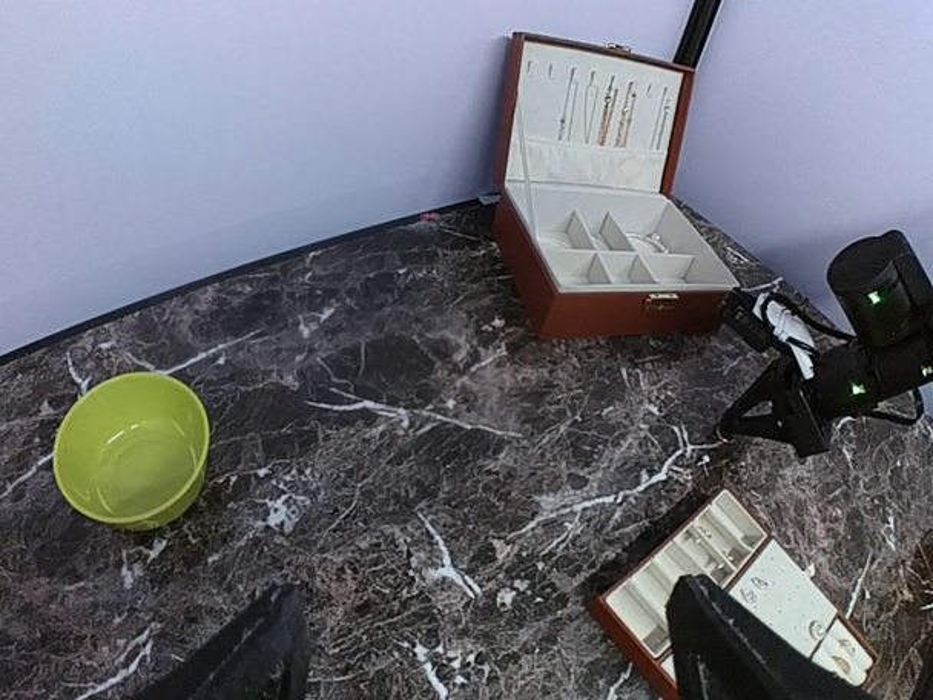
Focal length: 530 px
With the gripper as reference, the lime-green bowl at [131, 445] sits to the left.
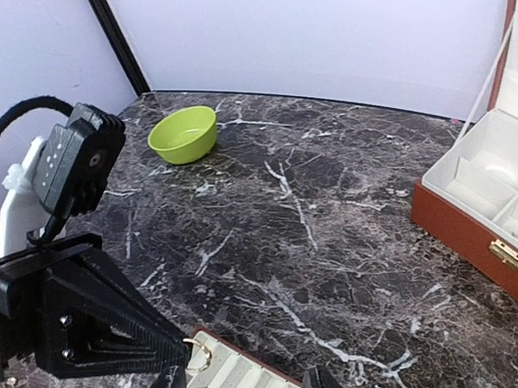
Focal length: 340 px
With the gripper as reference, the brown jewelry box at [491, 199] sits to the right.
